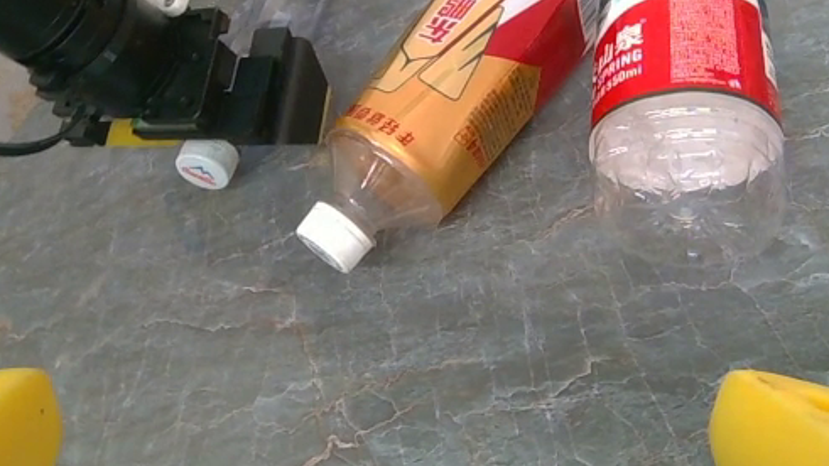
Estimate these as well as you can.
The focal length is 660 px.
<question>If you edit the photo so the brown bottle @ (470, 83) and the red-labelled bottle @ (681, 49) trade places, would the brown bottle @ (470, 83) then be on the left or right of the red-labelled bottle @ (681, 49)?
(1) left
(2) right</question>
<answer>(2)</answer>
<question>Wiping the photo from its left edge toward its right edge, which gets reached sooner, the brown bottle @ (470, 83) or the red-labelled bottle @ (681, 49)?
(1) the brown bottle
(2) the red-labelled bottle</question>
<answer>(1)</answer>
